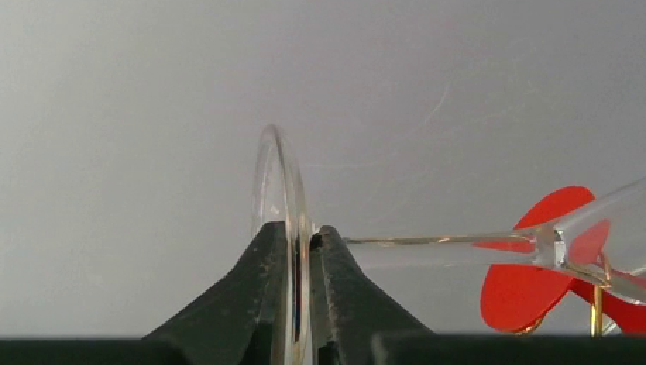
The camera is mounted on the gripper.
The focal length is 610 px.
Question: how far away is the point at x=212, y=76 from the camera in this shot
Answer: It's roughly 66.1cm from the lens.

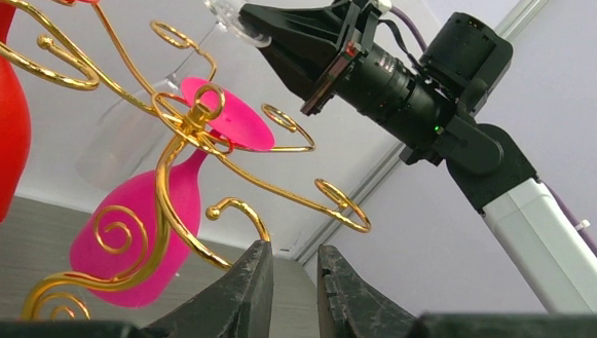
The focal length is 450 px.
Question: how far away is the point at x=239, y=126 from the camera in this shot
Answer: It's roughly 30.8cm from the lens.

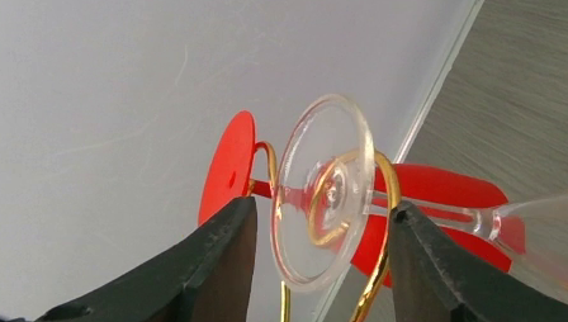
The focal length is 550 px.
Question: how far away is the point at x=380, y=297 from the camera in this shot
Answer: It's roughly 68.4cm from the lens.

